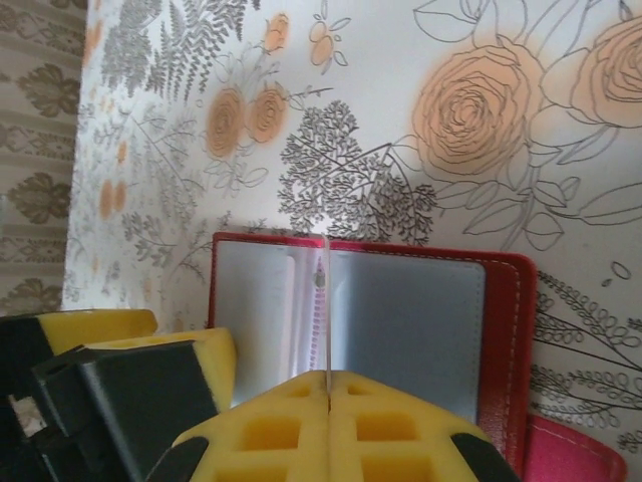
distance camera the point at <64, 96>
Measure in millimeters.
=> Approximately 520 millimeters.
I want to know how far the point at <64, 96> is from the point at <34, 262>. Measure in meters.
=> Approximately 0.226 meters.
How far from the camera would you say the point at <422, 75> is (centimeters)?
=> Approximately 13.0 centimeters.
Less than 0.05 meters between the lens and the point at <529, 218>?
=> No.
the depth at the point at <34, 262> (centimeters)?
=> Approximately 51.8 centimeters.
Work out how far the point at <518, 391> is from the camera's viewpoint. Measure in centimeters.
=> Approximately 10.1 centimeters.
